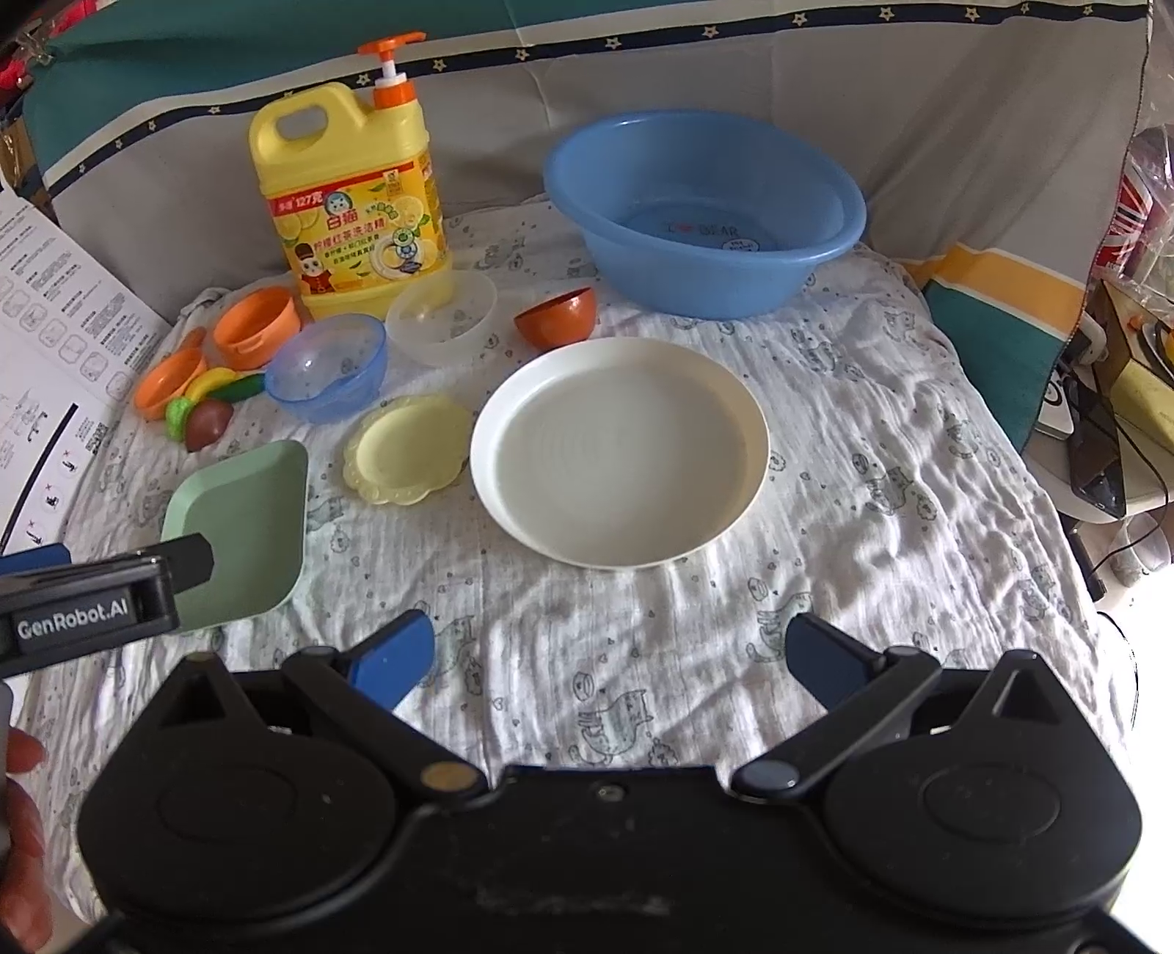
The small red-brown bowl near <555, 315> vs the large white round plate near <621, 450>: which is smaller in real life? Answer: The small red-brown bowl.
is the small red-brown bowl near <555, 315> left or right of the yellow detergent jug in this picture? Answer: Right.
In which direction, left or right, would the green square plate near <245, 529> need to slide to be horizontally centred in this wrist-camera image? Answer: Right.
